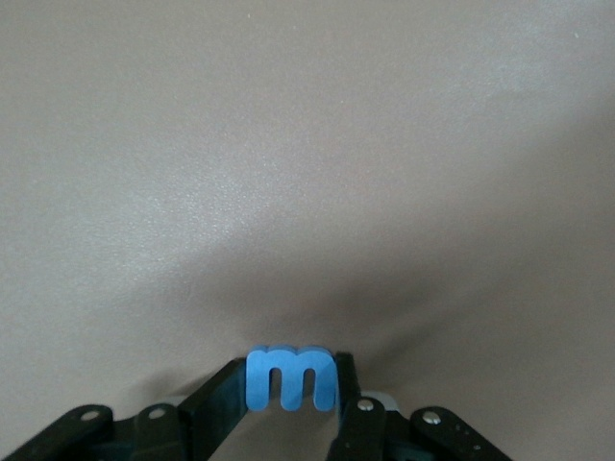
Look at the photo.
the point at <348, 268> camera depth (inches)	6.3
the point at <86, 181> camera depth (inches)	5.9
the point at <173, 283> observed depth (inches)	6.0
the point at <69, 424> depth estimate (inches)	4.1
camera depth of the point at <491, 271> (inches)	6.6
